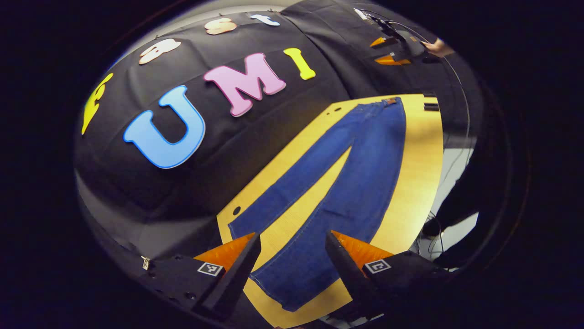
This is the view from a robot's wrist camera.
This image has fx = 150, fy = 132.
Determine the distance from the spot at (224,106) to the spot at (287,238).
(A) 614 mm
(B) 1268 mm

A

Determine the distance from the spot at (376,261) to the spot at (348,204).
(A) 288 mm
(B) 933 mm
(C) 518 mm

A

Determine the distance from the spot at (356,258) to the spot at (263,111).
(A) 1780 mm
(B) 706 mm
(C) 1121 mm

B

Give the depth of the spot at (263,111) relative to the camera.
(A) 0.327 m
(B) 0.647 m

B

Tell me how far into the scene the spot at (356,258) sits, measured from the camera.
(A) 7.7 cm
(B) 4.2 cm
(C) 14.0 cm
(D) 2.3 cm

A

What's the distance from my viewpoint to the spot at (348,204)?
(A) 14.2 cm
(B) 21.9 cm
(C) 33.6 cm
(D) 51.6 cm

C

